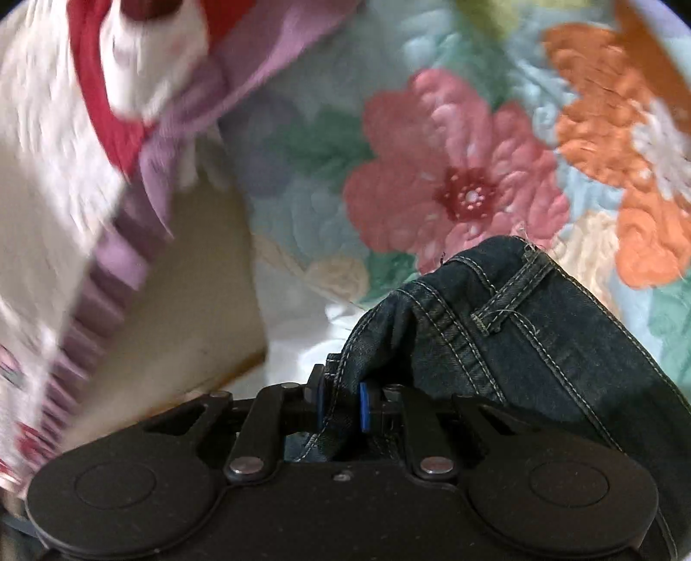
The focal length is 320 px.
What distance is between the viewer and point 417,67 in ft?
0.454

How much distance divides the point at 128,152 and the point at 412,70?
16.0cm

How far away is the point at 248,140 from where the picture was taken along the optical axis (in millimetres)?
162

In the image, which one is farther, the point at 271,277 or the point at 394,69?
the point at 271,277

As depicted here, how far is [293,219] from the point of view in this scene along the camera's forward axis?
20.2cm

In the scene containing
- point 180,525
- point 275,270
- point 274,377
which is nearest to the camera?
point 180,525

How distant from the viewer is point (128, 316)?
231 millimetres

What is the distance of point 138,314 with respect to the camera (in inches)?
9.23

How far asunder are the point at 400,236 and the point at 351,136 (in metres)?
0.077

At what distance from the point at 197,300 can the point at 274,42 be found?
0.202 m

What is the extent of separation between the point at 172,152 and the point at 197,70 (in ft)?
0.148

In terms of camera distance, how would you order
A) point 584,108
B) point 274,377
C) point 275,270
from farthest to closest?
point 274,377 → point 275,270 → point 584,108

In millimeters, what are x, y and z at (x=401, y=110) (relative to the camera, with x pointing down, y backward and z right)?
(-106, -157, 33)

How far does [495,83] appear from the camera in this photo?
0.141 meters

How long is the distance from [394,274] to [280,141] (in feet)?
0.411

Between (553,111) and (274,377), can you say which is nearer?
(553,111)

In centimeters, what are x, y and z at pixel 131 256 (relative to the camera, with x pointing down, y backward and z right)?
(-2.8, -17.5, -13.5)

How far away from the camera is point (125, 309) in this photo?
20.7cm

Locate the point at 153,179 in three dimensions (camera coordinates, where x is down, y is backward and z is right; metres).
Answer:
(-0.064, -0.143, -0.101)

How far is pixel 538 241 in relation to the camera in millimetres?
199

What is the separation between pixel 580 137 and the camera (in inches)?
5.91

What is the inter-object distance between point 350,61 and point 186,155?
0.101 m

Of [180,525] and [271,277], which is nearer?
[180,525]
